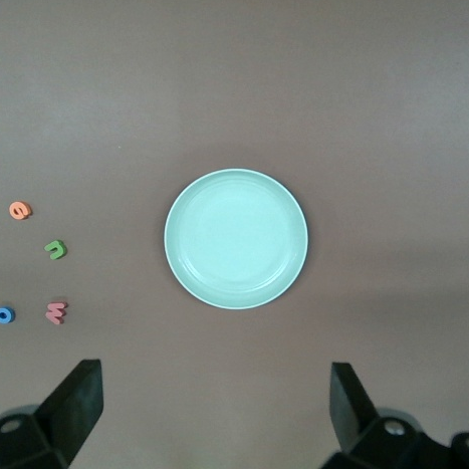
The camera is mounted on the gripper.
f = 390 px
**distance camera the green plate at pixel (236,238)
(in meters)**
0.558 meters.

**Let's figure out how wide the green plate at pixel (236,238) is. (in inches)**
7.9 inches.

